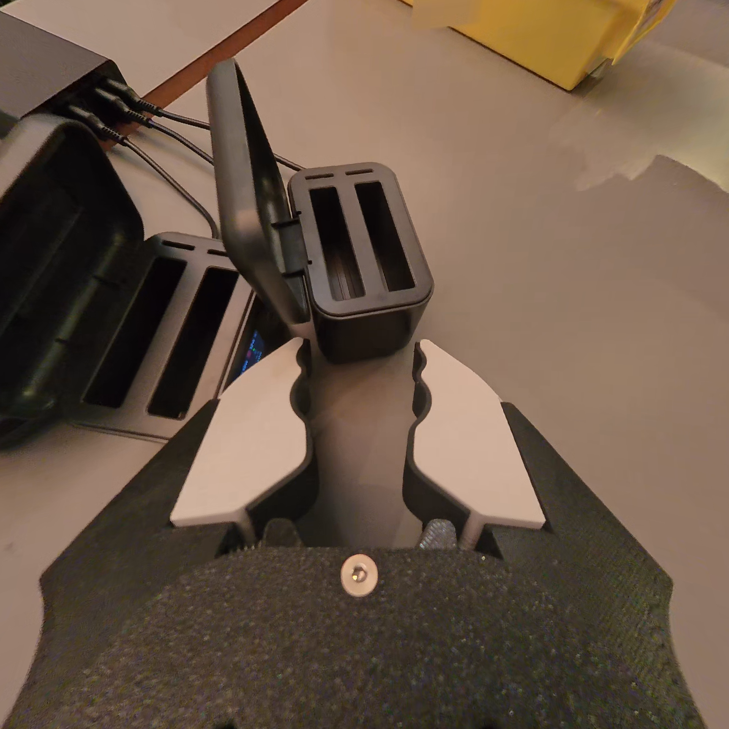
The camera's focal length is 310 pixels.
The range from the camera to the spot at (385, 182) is 0.13 m.
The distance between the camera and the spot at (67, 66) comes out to 0.18 m.
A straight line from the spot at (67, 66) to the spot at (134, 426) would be 0.24 m long.
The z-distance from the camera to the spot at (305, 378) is 0.10 m.
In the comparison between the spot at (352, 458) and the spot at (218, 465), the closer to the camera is the spot at (218, 465).
